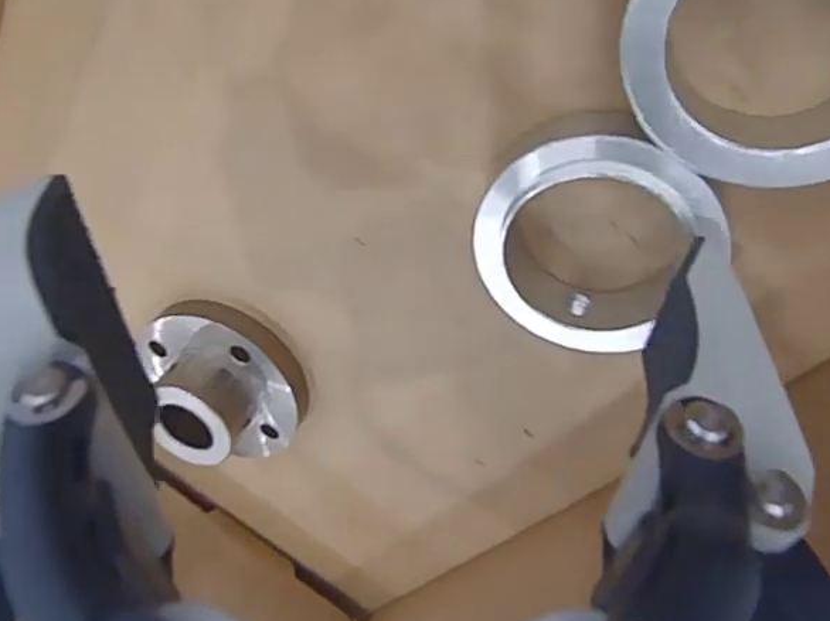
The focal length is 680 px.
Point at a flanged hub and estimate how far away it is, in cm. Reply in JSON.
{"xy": [213, 395], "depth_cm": 18.8}
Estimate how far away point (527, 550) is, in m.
0.19
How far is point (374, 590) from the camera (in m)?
0.24
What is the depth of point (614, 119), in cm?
13.0
